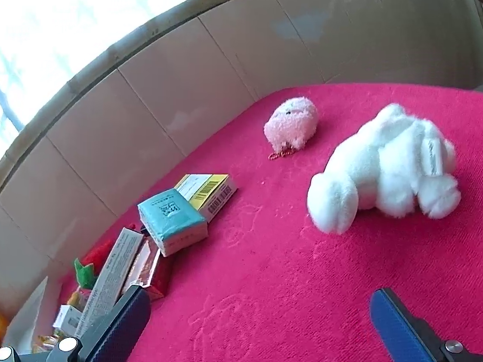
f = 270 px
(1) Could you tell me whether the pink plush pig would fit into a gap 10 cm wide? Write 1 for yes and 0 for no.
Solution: 1
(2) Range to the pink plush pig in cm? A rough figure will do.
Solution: 27 cm.
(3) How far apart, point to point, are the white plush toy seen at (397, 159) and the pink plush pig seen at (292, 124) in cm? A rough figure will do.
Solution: 16 cm.
